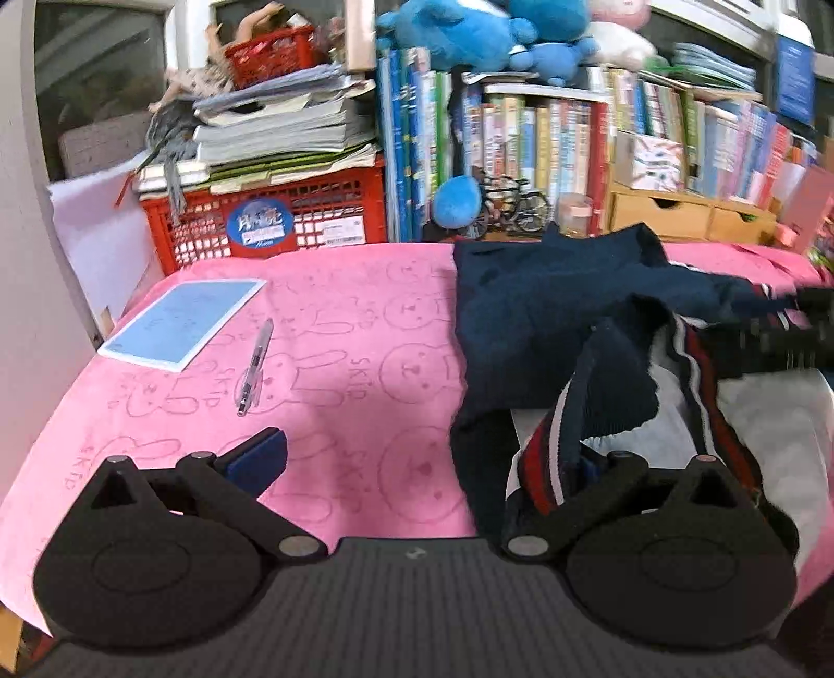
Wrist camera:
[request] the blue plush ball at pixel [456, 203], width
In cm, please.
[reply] 6.8 centimetres
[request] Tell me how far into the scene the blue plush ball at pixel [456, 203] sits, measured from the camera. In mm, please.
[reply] 506 millimetres
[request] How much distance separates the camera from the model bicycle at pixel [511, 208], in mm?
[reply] 569 millimetres
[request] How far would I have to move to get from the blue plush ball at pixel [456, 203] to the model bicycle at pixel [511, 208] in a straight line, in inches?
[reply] 4.5 inches
